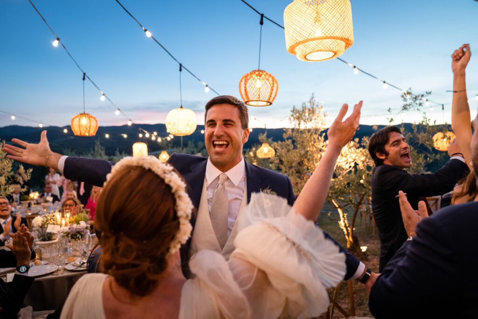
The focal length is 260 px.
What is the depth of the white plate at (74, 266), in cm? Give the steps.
Opposite edges: (65, 267), (86, 265)
Actual size ≈ 24.9 cm
Apparent size = sqrt((86 - 65)^2 + (267 - 265)^2) = 21 px
Distance = focal length * actual size / apparent size = 260 * 24.9 / 21 = 308.3 cm
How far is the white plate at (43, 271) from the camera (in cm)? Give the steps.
Opposite edges: (28, 272), (58, 268)
Actual size ≈ 34.0 cm
Apparent size = sqrt((58 - 28)^2 + (272 - 268)^2) = 30 px
Distance = focal length * actual size / apparent size = 260 * 34.0 / 30 = 294.7 cm
